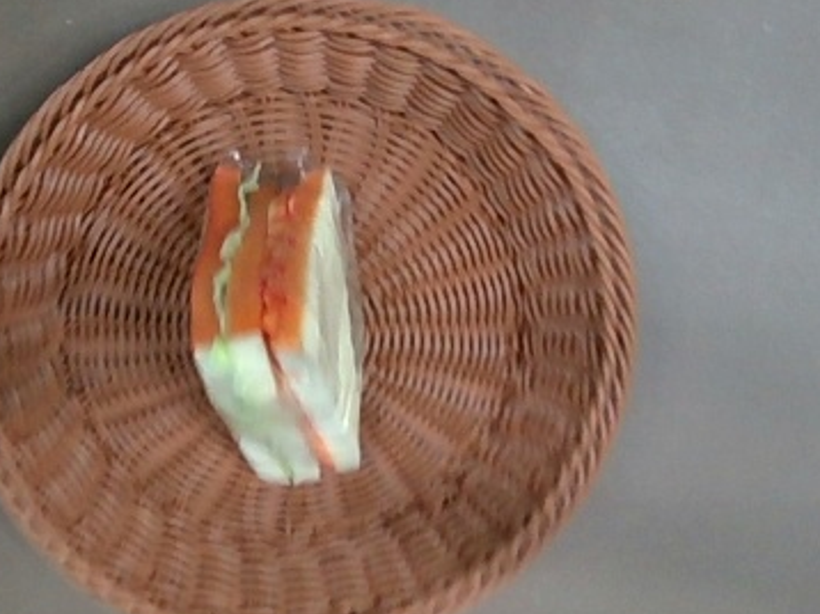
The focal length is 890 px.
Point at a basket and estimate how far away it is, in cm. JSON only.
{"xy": [479, 450], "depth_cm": 43.2}
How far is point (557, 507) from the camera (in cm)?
40.2
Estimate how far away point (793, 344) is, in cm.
45.3
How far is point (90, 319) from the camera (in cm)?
40.2
